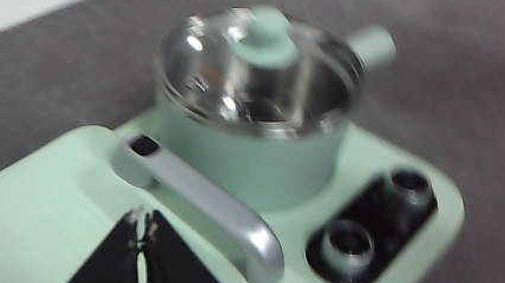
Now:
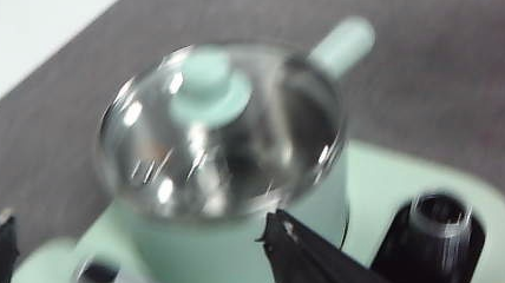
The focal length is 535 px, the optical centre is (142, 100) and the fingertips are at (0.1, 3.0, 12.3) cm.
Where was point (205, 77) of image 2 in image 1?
[267, 27]
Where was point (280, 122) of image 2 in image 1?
[304, 87]
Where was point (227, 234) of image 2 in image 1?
[248, 140]
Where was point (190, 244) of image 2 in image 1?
[216, 142]
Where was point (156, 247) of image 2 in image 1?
[186, 143]
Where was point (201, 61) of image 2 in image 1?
[267, 15]
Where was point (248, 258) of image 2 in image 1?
[258, 166]
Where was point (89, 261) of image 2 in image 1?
[136, 135]
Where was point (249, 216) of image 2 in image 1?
[267, 135]
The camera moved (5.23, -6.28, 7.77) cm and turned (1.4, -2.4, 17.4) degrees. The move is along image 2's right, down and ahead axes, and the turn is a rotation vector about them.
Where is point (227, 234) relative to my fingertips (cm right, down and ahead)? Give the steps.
Same point in image 1: (248, 140)
Lens distortion: small
Corrected for the turn = (248, 140) rotated by (-1.4, 2.4, -17.4) degrees = (281, 116)
Shift in y = 116 - 234 = -118 px
Pixels from centre = 116 - 100 = 16 px
Depth = (focal length * move down - pixels from centre * move ahead) / shift = (535 * (-6.28) - 16 * 7.77) / (-118) = (-3359.8 - 124.32) / (-118) = -3484.12 / (-118) = 29.5 cm
Right of the camera = (x - centre x) * depth / focal length = (227 - 142) * 29.5 / 535 = 4.7 cm
Down from the camera = (y - centre y) * depth / focal length = (234 - 100) * 29.5 / 535 = 7.4 cm
Offset = (right, down, depth) - fingertips = (4.7, 7.4, 29.5) - (0.1, 3.0, 12.3) = (4.6, 4.4, 17.2) cm
Between the fingers? no
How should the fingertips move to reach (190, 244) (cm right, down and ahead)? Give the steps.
Same point in image 1: (216, 142)
Lens distortion: small
Corrected for the turn = (216, 142) rotated by (-1.4, 2.4, -17.4) degrees = (250, 128)
Shift in y = 128 - 244 = -116 px
Pixels from centre = 128 - 100 = 28 px
Depth = (focal length * move down - pixels from centre * move ahead) / shift = (535 * (-6.28) - 28 * 7.77) / (-116) = (-3359.8 - 217.56) / (-116) = -3577.36 / (-116) = 30.8 cm
Right of the camera = (x - centre x) * depth / focal length = (190 - 142) * 30.8 / 535 = 2.8 cm
Down from the camera = (y - centre y) * depth / focal length = (244 - 100) * 30.8 / 535 = 8.3 cm
Offset = (right, down, depth) - fingertips = (2.8, 8.3, 30.8) - (0.1, 3.0, 12.3) = (2.7, 5.3, 18.5) cm
Between the fingers? no
